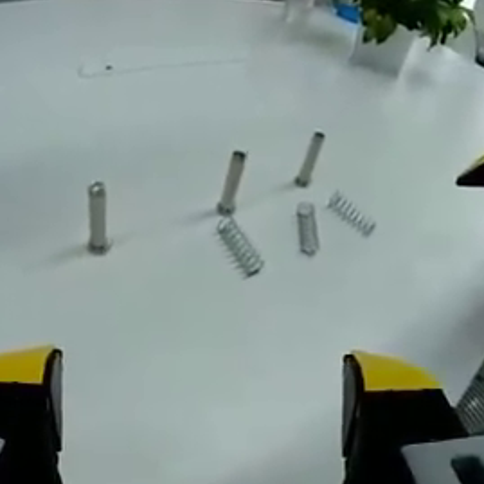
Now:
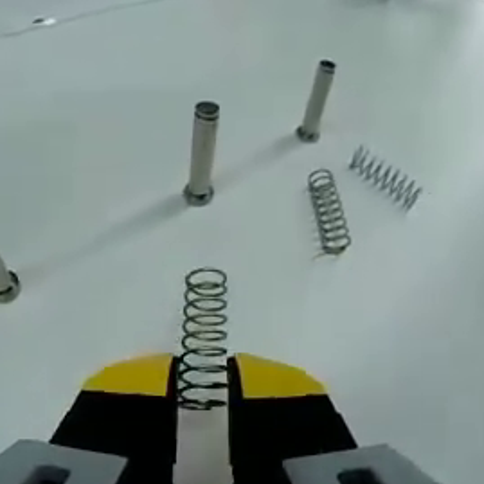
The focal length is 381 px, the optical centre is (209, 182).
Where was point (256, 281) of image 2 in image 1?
[256, 263]
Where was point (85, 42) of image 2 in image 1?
[147, 92]
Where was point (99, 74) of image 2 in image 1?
[159, 120]
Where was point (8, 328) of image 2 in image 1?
[99, 269]
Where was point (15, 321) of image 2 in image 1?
[104, 266]
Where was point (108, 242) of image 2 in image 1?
[167, 229]
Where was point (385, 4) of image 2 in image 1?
[392, 82]
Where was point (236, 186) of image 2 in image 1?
[251, 207]
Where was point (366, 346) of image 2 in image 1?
[320, 310]
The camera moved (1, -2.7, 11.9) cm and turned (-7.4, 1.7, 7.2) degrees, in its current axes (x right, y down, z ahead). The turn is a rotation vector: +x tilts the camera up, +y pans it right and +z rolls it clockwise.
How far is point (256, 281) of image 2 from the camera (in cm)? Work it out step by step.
In image 1: (256, 263)
Lens distortion: small
Corrected for the turn = (256, 263) rotated by (7.4, -1.7, -7.2) degrees = (250, 207)
Parallax in y = 207 - 281 = -74 px
Pixels from centre = 207 - 182 = 25 px
Depth = (focal length · move down - pixels from centre · move ahead) / parallax = (381 · (-2.7) - 25 · 11.9) / (-74) = (-1028.7 - 297.5) / (-74) = -1326.2 / (-74) = 17.9 cm
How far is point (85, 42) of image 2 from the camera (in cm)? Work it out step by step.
In image 1: (147, 92)
Lens distortion: too large to triangulate
Estimated depth ≈ 35.6 cm
